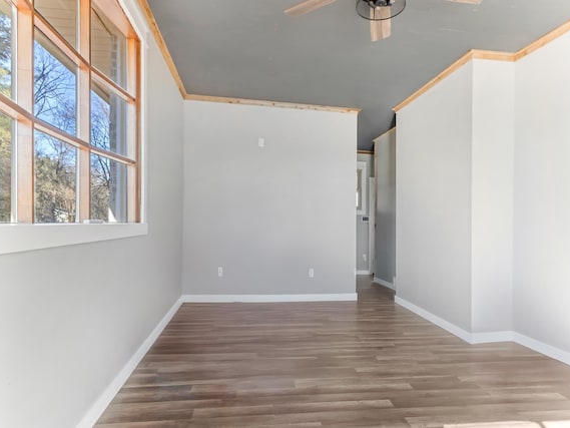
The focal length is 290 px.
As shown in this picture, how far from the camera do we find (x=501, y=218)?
271 cm

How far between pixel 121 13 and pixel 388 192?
13.9 feet

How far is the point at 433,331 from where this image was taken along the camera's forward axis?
2929mm

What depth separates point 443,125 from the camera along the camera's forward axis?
3.06 metres

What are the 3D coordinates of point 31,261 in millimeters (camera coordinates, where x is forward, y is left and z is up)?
(1126, 961, -179)

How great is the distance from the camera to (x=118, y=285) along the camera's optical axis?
6.19ft

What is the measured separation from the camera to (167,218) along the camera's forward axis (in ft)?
10.1

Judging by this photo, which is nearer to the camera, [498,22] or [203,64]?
[498,22]

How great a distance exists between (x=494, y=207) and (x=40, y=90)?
3388mm

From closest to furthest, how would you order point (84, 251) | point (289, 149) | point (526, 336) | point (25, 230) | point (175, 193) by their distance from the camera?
1. point (25, 230)
2. point (84, 251)
3. point (526, 336)
4. point (175, 193)
5. point (289, 149)

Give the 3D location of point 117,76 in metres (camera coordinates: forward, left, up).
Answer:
(2.09, 1.18, 0.97)

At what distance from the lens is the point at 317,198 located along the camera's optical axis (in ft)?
13.4

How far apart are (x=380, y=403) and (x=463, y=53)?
9.95 feet

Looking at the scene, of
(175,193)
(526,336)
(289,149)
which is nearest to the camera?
(526,336)

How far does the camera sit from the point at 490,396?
185 cm

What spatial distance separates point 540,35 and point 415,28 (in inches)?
42.7

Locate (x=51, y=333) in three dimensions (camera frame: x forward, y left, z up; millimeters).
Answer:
(1256, 988, -506)

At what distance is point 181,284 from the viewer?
382 centimetres

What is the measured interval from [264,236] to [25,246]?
2.99 m

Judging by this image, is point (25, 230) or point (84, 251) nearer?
point (25, 230)

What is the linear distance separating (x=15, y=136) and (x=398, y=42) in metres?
2.78

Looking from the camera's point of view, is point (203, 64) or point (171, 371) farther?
point (203, 64)

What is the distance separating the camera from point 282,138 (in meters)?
4.02
